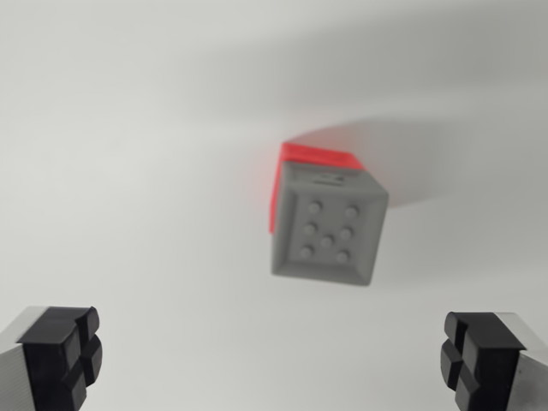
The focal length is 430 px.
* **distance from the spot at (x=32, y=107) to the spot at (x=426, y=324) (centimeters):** 35
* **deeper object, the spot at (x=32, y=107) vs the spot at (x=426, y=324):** spot at (x=426, y=324)
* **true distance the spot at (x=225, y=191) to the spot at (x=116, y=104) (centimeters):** 10
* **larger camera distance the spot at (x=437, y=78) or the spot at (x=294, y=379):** spot at (x=294, y=379)
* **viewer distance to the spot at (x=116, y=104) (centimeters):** 31
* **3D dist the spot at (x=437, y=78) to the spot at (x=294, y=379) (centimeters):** 27
